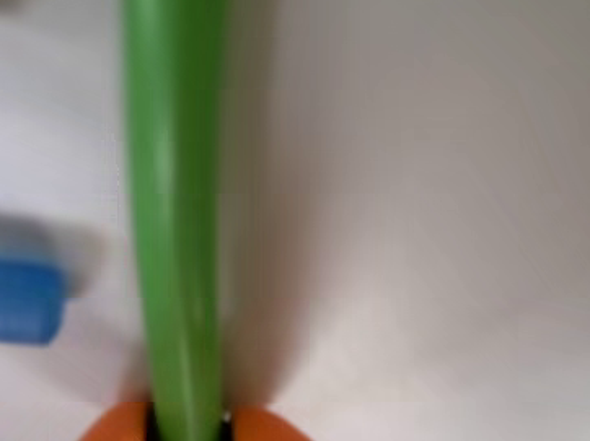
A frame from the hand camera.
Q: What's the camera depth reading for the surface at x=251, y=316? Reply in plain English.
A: It's 6.3 centimetres away.
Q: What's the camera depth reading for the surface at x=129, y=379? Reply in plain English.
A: It's 6.5 centimetres away.
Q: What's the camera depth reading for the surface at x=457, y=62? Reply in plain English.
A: It's 5.2 centimetres away.
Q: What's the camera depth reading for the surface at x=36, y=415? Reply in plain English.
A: It's 6.6 centimetres away.
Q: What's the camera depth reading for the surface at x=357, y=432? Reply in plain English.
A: It's 7.5 centimetres away.
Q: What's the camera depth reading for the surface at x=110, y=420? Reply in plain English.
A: It's 6.5 centimetres away.
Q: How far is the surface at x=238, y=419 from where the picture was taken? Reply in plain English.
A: 7.0 centimetres from the camera.
